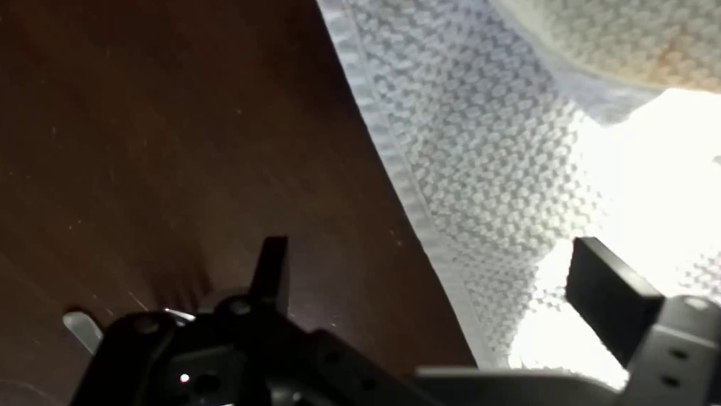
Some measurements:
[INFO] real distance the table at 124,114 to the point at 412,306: 13.1cm
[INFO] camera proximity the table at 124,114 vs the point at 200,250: The table at 124,114
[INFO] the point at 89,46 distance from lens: 15.4cm
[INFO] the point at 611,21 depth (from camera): 14.5cm
